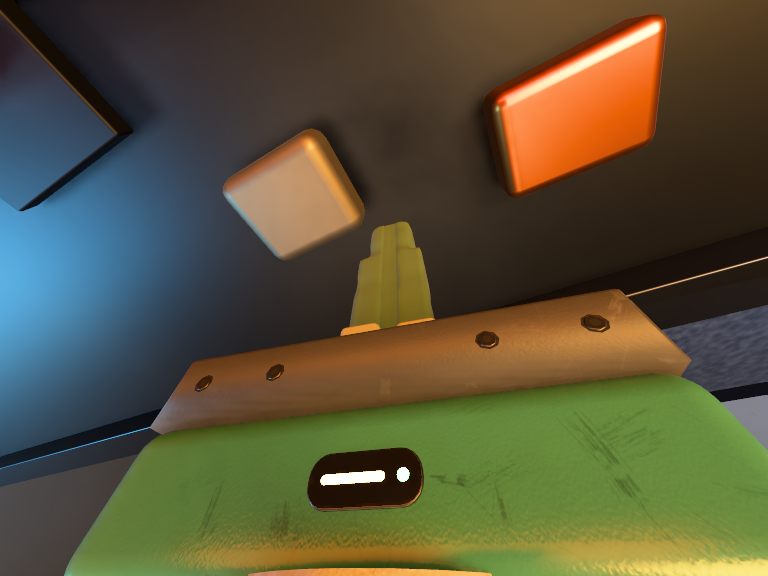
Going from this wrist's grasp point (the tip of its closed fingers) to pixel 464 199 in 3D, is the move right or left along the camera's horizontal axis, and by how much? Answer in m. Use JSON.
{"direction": "right", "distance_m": 0.055}

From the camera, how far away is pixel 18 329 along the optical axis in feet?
1.027

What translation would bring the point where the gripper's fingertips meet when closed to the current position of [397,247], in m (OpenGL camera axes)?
(0.000, -0.008, 0.027)

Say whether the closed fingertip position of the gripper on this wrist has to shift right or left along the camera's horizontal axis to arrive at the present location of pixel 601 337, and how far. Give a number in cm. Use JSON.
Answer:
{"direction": "right", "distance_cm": 3.5}

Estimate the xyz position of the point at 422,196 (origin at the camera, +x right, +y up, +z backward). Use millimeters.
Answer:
(29, 69, -207)

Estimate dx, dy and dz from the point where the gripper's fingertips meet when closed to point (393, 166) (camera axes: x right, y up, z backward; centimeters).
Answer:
(0.1, 6.0, -4.4)

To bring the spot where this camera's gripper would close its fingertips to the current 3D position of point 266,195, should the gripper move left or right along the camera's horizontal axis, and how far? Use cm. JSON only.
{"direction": "left", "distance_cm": 8.1}

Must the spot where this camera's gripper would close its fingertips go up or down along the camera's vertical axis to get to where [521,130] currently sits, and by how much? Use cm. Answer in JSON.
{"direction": "up", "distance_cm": 6.1}

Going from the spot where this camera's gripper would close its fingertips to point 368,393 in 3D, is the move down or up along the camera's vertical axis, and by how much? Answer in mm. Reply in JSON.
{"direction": "down", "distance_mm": 48}

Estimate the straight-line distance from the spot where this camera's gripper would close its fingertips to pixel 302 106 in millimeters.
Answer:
107

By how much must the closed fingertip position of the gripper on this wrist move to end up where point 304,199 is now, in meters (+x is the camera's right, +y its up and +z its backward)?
(-0.057, 0.031, -0.028)

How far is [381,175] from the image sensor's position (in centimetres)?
19.8

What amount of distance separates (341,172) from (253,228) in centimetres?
7.3

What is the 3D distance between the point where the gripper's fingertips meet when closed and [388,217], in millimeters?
75

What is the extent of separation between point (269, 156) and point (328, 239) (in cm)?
6.2

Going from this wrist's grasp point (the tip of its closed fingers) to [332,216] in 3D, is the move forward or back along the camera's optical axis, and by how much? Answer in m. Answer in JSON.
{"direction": "forward", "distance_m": 0.035}

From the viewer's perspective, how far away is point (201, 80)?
16.6 centimetres

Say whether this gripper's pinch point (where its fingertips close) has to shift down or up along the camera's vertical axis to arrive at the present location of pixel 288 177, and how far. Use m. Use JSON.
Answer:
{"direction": "up", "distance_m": 0.042}

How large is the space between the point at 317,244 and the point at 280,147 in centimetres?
6.5

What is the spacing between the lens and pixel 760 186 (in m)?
0.198
